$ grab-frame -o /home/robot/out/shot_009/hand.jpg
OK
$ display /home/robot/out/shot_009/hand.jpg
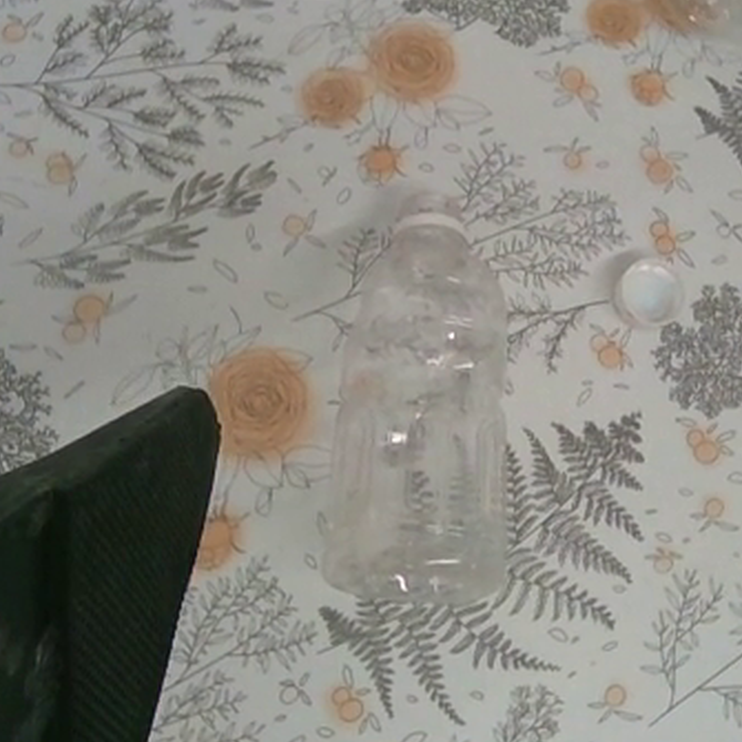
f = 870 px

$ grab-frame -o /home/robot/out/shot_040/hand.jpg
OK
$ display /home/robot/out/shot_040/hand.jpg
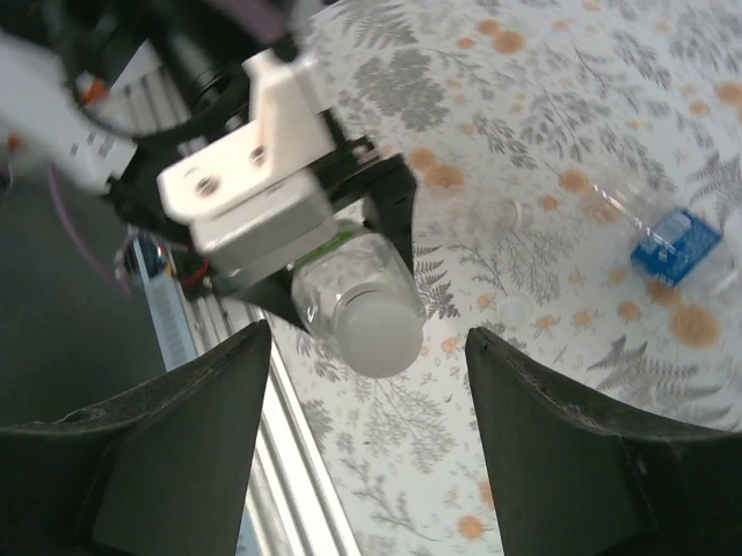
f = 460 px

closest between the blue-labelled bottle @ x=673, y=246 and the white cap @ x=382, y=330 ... the white cap
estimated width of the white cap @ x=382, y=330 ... 3.4 cm
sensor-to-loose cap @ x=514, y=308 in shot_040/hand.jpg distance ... 45.3 cm
